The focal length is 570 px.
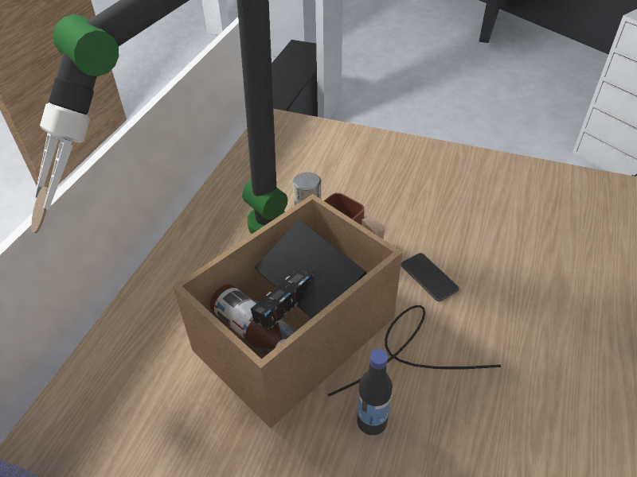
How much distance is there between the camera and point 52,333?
1.243 metres

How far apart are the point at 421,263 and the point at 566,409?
0.460m

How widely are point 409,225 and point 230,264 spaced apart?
55.8 centimetres

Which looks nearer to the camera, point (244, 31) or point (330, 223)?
point (244, 31)

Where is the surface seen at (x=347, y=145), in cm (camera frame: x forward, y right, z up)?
(178.1, 9.1, 29.1)

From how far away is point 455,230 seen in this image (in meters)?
1.507

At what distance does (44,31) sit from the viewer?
7.743ft

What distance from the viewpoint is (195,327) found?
1.134 m

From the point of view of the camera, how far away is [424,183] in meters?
1.647

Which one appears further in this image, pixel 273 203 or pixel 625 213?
pixel 625 213

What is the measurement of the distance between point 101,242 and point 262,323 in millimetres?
497

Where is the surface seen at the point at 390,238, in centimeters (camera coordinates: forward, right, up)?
(149.2, 18.9, 0.1)

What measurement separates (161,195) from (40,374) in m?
0.538

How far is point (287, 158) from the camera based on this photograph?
1.740 meters

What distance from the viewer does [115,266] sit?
1.407 m

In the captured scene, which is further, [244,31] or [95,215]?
[95,215]

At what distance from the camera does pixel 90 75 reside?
3.284 feet
